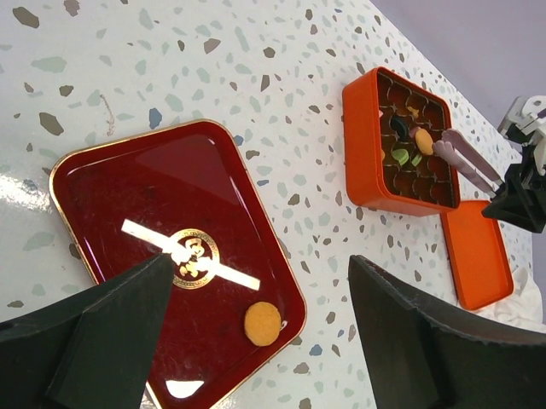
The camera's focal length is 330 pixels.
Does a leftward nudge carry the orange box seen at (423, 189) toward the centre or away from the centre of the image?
Toward the centre.

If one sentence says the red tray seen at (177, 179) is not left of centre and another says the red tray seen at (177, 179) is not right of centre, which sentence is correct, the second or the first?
The second.

